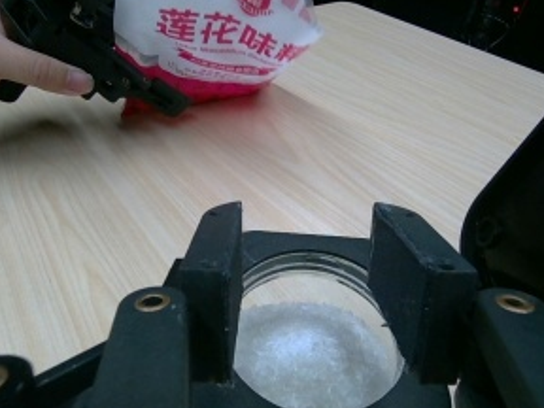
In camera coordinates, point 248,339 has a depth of 0.148 m.
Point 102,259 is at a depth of 0.246 m.
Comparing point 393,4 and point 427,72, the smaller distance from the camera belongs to point 427,72.
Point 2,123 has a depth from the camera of 0.351 m.
